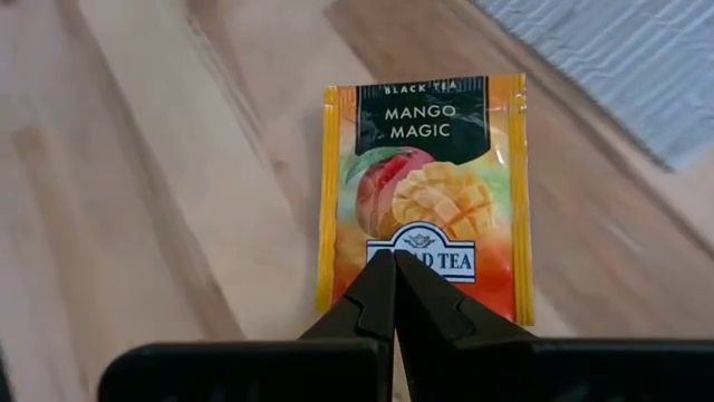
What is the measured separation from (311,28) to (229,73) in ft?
0.11

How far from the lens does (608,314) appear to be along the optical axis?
0.303ft

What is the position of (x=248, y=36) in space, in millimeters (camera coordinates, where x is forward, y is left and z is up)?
(131, 42, 60)

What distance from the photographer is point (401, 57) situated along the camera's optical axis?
117 millimetres

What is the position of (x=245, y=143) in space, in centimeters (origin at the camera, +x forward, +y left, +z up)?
(12.4, 4.0, 2.0)

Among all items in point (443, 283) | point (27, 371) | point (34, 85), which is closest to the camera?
point (443, 283)

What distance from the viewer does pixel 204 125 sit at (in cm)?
12.9

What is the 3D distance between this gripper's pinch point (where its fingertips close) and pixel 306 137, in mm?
50

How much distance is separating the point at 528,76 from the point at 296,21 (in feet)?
0.26

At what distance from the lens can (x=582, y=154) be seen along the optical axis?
10.0 cm

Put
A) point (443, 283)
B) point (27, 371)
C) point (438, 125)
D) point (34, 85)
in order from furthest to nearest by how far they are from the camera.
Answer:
1. point (34, 85)
2. point (27, 371)
3. point (438, 125)
4. point (443, 283)

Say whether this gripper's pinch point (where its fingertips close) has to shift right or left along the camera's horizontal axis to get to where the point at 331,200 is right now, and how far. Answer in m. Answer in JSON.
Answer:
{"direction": "left", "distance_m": 0.020}

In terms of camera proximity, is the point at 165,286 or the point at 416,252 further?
the point at 165,286

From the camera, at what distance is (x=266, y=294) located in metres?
0.11

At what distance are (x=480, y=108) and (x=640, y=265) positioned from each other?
0.192 ft

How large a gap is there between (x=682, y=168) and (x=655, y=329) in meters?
0.04

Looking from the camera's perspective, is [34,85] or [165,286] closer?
[165,286]

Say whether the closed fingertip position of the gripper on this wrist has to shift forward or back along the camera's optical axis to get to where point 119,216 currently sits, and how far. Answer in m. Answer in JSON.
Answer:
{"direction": "forward", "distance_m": 0.021}

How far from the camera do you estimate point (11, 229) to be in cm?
14.0

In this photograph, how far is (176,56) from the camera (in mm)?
137

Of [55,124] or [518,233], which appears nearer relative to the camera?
[518,233]

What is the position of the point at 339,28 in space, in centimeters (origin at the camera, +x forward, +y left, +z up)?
(12.3, 0.8, 5.9)

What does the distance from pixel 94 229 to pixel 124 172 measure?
2.3cm

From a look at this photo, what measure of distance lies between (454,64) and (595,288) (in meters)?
0.07

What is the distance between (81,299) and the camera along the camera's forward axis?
0.418 ft

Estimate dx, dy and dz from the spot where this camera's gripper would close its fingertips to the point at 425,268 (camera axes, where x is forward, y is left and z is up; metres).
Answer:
(-0.019, -0.005, 0.002)

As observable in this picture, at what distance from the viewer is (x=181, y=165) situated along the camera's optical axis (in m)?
0.13
